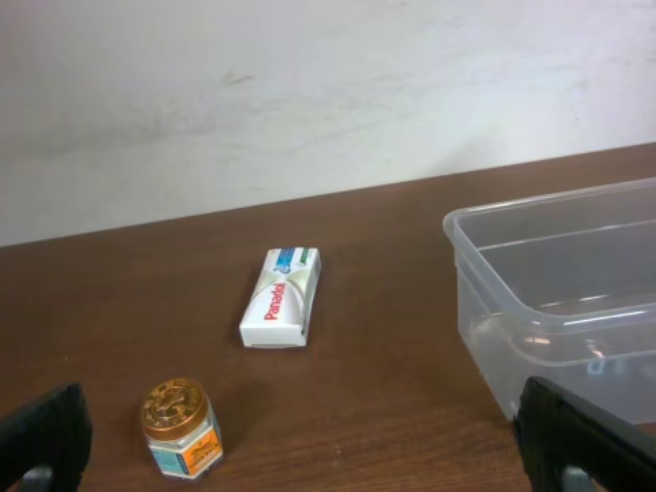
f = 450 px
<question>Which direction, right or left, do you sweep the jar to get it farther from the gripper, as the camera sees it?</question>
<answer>left</answer>
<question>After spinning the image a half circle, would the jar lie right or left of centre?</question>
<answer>right</answer>
